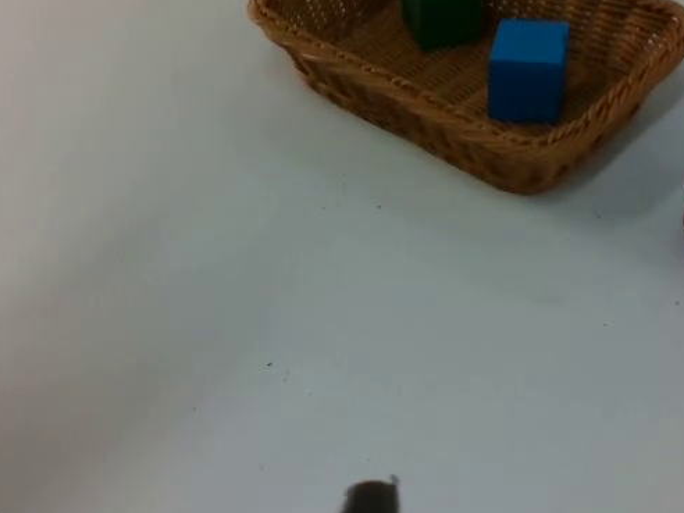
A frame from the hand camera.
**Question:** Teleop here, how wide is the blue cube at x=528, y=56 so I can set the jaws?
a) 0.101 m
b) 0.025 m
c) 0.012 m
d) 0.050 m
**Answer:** d

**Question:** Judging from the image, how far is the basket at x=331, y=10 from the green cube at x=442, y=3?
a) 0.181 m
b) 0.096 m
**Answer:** b

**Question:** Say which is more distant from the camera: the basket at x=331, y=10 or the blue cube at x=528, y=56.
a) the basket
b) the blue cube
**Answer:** a

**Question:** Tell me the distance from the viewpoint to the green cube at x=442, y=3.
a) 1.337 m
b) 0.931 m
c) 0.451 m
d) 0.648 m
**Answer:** d

